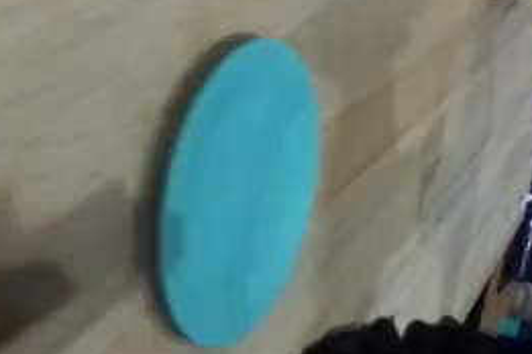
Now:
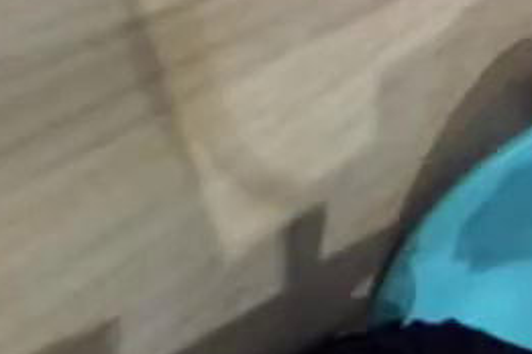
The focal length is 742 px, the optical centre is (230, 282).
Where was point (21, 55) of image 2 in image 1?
out of view
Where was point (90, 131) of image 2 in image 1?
out of view
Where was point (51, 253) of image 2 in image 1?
out of view
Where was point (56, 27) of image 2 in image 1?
out of view
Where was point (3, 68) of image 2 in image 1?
out of view
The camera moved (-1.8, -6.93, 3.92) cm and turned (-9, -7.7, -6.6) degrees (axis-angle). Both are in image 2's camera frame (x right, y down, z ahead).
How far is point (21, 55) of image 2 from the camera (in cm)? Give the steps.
In image 1: out of view, so can't triangulate
Depth by eye ≈ 8.1 cm
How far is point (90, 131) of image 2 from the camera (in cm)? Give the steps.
In image 1: out of view, so can't triangulate
Depth by eye ≈ 9.3 cm
